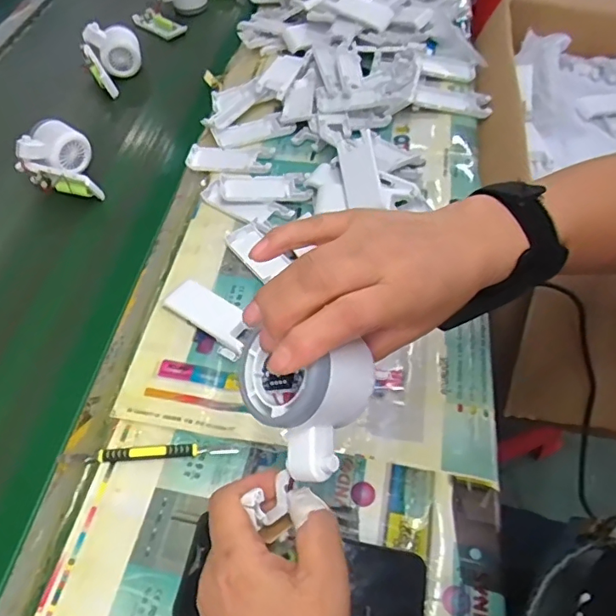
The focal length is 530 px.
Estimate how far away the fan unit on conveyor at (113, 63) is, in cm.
78.0
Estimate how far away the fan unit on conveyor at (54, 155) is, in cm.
64.5
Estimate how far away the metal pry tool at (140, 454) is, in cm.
43.7
